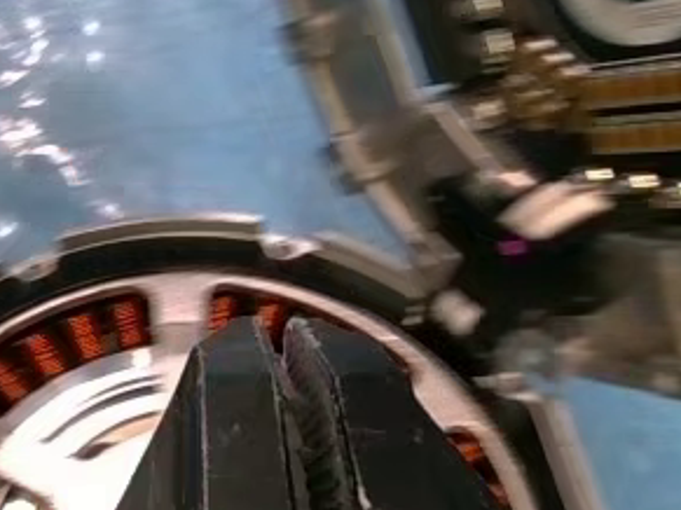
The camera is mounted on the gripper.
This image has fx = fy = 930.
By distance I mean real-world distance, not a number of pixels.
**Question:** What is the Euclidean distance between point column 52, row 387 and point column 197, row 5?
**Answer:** 120 mm

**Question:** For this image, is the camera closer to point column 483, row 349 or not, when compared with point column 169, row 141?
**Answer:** yes

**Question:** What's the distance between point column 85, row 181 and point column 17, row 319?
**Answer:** 65 mm

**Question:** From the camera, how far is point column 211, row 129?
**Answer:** 184 mm

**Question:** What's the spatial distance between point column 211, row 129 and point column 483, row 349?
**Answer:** 88 mm

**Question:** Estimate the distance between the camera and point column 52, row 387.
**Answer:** 111 mm

